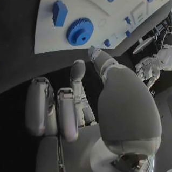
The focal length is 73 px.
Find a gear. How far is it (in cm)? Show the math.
Pixel: (80, 31)
Edge pixels: (69, 43), (90, 21)
Span in the image = sqrt((90 - 69)^2 + (43 - 21)^2) = 30 px
Real span ≈ 5.5 cm
Depth = focal length * real span / span in the image = 73 * 5.5 / 30 = 13.4 cm
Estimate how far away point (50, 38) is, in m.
0.11
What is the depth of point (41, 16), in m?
0.07
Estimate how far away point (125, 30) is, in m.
0.28
